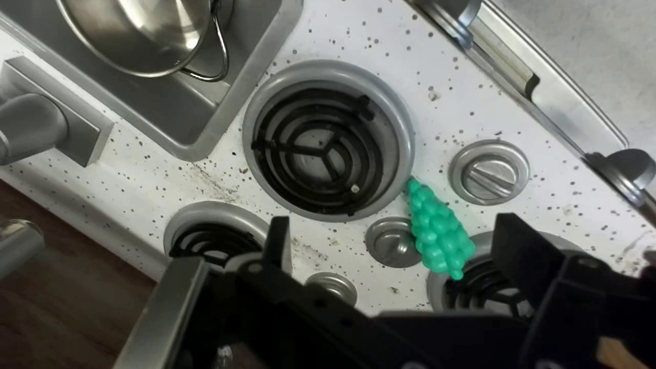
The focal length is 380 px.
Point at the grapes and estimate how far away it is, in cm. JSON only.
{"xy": [439, 228], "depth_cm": 27.1}
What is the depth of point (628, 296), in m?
0.11
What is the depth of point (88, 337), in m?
0.37
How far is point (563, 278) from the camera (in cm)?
10.2
